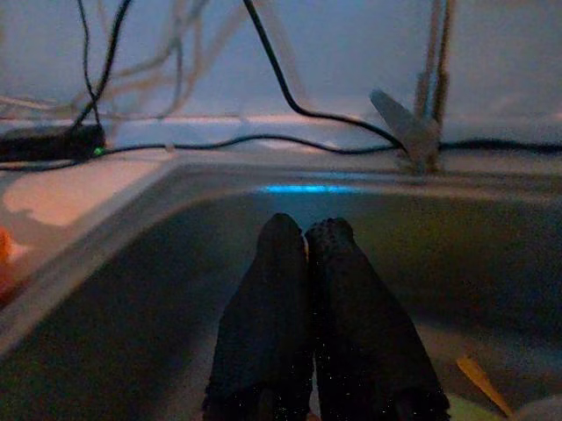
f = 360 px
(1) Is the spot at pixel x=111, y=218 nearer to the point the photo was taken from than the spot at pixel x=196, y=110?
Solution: Yep
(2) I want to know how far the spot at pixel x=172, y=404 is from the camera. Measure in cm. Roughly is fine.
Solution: 31 cm
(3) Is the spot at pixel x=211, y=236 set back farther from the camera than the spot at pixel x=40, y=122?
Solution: Nope
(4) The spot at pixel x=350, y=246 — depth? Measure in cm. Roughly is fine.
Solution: 8 cm
